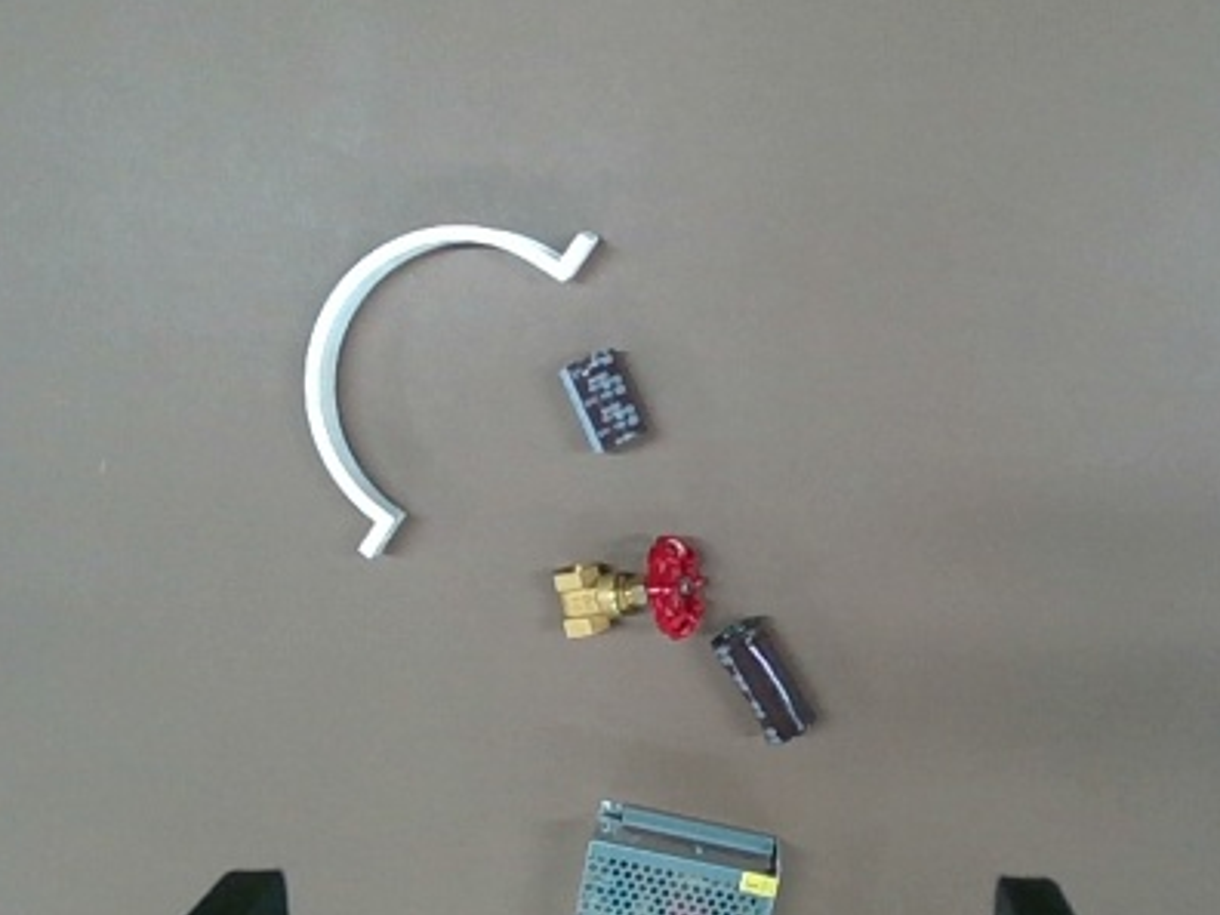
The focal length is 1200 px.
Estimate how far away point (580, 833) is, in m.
0.648
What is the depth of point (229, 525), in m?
0.633
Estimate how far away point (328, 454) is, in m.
0.602
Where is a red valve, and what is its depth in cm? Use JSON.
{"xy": [676, 583], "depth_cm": 58.6}
